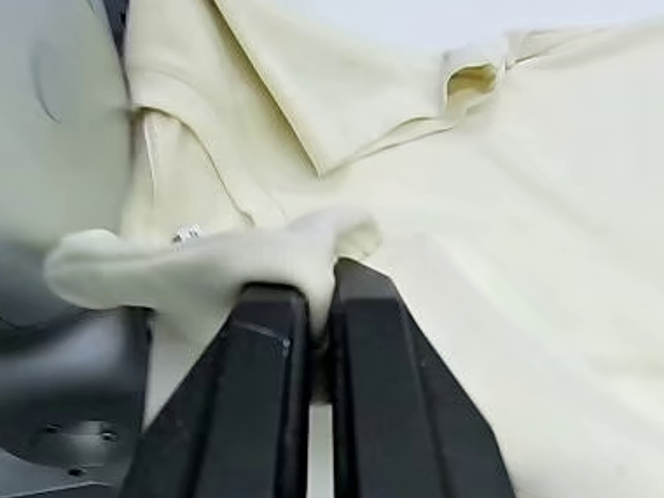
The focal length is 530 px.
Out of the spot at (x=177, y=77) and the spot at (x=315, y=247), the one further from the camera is the spot at (x=177, y=77).
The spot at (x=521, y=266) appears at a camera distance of 199 mm.
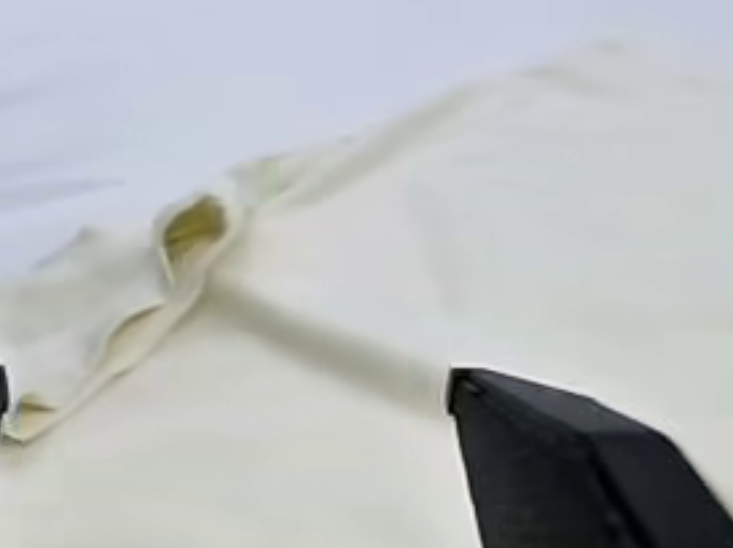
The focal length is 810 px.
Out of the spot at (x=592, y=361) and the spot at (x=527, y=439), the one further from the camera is the spot at (x=592, y=361).
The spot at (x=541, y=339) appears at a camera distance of 264 mm.
